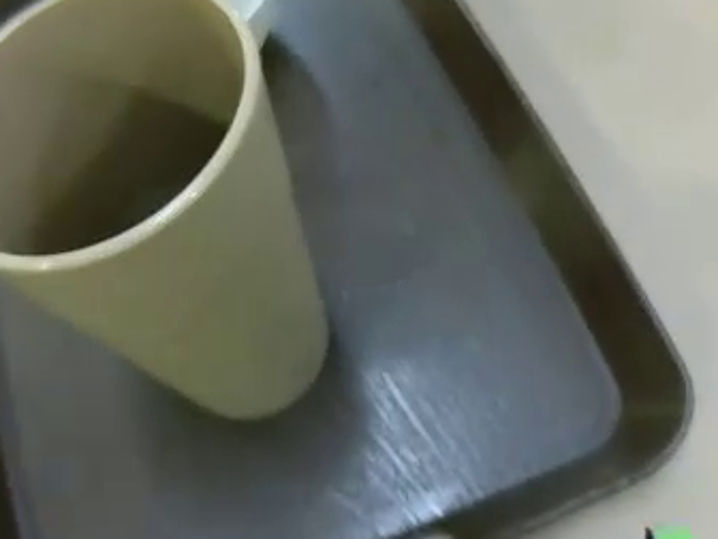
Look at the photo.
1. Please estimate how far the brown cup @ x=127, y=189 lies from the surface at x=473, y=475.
About 6.3 inches
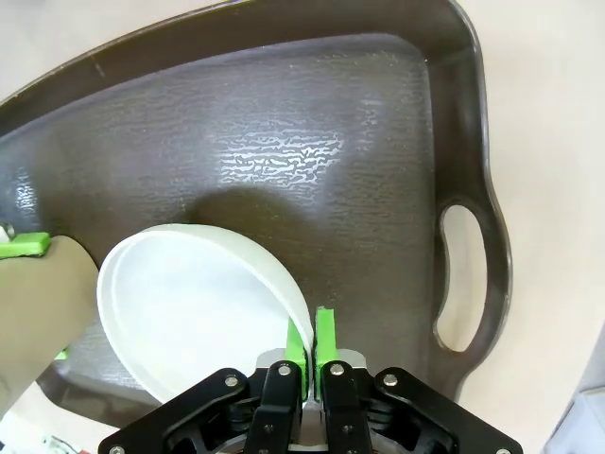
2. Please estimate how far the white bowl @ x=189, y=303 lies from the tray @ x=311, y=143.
About 4.0 inches
